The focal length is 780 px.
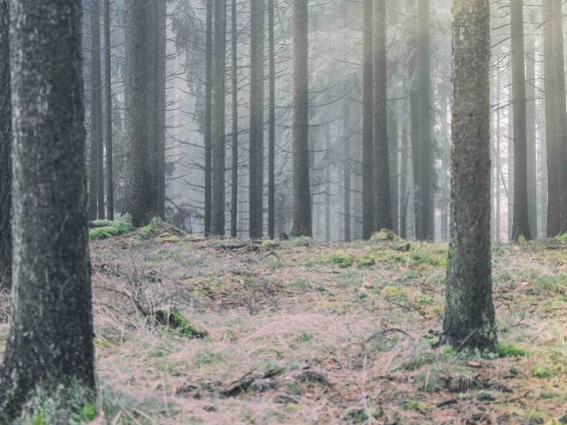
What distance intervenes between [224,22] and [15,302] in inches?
861

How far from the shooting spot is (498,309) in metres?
7.29

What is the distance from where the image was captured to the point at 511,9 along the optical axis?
626 inches

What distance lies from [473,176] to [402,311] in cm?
222

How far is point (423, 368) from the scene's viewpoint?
5.07 meters

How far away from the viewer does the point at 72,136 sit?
389cm

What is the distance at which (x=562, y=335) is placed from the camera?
19.5 ft

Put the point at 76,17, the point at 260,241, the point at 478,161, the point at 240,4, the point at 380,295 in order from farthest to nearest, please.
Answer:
the point at 240,4
the point at 260,241
the point at 380,295
the point at 478,161
the point at 76,17

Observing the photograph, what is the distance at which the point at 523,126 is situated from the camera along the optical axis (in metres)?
17.1

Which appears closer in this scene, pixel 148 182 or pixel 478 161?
pixel 478 161

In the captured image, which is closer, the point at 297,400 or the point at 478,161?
the point at 297,400

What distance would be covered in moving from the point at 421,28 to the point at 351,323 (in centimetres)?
1639

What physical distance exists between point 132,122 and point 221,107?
28.3 ft

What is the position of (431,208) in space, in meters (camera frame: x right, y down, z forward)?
(4.48, -0.14, 24.09)

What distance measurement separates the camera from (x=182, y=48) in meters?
32.1

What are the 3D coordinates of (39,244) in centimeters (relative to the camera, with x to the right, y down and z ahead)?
(-122, 16, 386)

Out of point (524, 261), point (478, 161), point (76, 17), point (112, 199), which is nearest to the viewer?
point (76, 17)

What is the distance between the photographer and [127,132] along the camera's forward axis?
1494 cm

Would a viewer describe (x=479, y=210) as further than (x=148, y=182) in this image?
No

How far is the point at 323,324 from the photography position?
6503 millimetres

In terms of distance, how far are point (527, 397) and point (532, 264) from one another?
216 inches

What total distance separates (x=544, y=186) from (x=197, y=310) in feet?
136

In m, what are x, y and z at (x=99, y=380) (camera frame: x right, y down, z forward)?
(-1.01, 0.92, 4.28)
